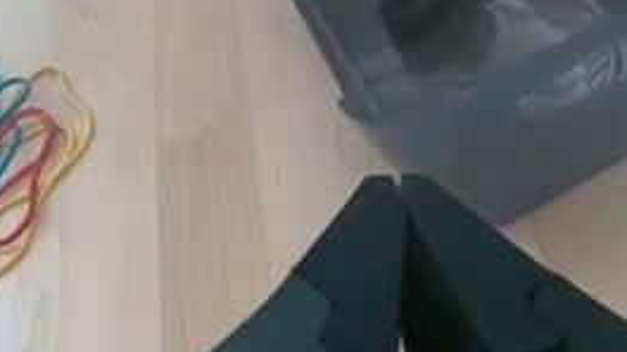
Question: How much distance separates the camera from the spot at (89, 284)? Give it in millimeters. Reply in plain English.
Answer: Around 323 millimeters.

Question: Give the depth of the spot at (440, 34) relative to the camera. Give it in millimeters. Reply in plain English.
Answer: Depth: 312 millimeters.

Question: Guess how far the spot at (39, 279) is from the lens. Give it in millimeters. Reply in plain English.
Answer: 336 millimeters.

Question: Can you tell how far the spot at (5, 269) is from the camera? Give it in millimeters. Reply in plain English.
Answer: That's 347 millimeters.

